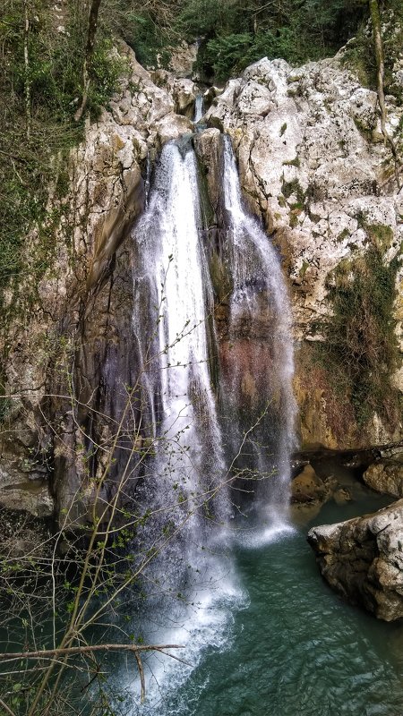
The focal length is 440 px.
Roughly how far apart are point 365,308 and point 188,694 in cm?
836

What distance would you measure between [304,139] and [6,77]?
23.4 feet

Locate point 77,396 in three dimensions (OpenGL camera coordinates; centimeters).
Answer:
(-249, -78, -881)

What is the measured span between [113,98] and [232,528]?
10.8 metres

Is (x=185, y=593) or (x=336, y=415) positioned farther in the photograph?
(x=336, y=415)

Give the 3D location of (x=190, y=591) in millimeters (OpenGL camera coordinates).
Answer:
(-203, -4225, -7945)

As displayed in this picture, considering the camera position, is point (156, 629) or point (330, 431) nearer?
point (156, 629)

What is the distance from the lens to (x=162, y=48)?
45.4ft

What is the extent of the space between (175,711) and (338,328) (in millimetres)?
8166

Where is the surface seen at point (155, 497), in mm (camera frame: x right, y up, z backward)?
(-928, -2802, -8828)

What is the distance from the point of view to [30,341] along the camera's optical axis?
890 centimetres

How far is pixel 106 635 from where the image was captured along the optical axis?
23.6 feet

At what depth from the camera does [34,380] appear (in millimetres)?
8758

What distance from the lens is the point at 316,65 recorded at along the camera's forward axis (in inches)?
472

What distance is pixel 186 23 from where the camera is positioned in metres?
14.4

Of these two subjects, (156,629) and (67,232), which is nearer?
(156,629)

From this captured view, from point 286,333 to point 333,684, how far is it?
6870 mm

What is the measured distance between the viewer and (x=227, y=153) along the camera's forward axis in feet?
35.2

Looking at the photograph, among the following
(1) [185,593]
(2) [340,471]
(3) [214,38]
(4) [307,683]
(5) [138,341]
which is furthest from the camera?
(3) [214,38]

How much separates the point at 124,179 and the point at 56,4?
554 cm

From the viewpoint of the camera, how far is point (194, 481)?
9.41 meters

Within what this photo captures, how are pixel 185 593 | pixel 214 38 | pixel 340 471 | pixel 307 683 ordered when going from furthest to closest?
1. pixel 214 38
2. pixel 340 471
3. pixel 185 593
4. pixel 307 683

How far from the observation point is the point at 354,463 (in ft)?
36.9
